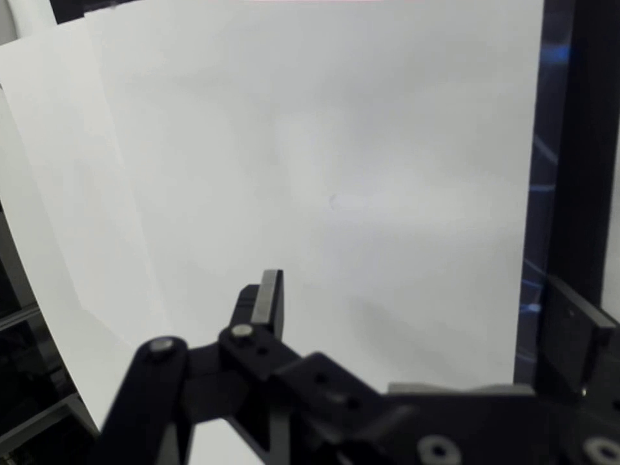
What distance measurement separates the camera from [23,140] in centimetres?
35.8

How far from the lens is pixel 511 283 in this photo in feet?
0.480

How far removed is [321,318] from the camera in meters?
0.201

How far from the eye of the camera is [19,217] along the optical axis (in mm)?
643

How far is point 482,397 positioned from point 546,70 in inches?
3.44

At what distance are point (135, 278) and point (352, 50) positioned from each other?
0.213m

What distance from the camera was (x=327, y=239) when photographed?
7.14 inches

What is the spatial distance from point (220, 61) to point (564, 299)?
15.0 centimetres

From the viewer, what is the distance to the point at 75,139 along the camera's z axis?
27.8 centimetres

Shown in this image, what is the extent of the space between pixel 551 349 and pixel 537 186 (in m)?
0.053

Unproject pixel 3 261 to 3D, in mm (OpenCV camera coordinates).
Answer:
(-2692, 253, 3919)

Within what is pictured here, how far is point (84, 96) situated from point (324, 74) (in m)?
0.161

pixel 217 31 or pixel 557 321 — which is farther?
pixel 217 31

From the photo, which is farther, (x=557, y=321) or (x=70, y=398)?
(x=70, y=398)

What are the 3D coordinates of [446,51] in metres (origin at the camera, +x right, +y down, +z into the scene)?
(0.040, -0.054, 0.130)

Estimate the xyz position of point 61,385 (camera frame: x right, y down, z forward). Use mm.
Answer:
(-2226, 1373, 3985)

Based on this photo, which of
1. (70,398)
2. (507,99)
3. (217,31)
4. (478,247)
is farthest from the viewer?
(70,398)

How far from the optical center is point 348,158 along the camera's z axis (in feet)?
0.532

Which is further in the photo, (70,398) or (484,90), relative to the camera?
(70,398)

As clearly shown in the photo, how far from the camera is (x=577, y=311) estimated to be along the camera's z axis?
12.6 centimetres

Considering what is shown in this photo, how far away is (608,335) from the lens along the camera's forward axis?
0.111 m

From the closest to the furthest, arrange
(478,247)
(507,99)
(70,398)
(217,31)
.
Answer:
(507,99) < (478,247) < (217,31) < (70,398)

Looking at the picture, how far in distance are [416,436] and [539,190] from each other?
0.088 m
